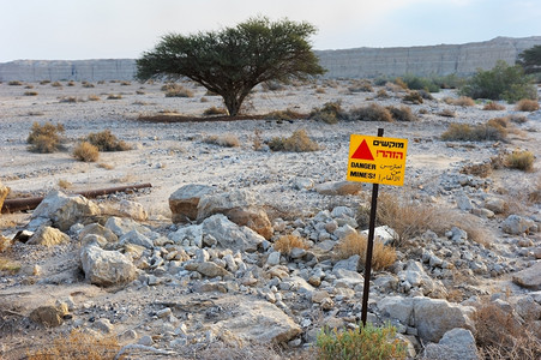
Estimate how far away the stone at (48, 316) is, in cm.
392.0
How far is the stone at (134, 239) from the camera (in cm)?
553.1
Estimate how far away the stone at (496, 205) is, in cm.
823.4
